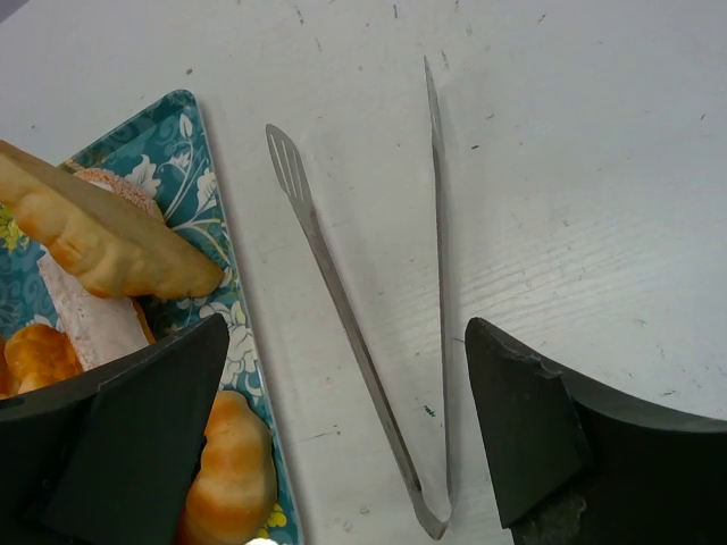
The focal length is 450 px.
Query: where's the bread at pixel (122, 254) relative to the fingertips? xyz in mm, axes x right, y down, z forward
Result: (-135, -31, 110)
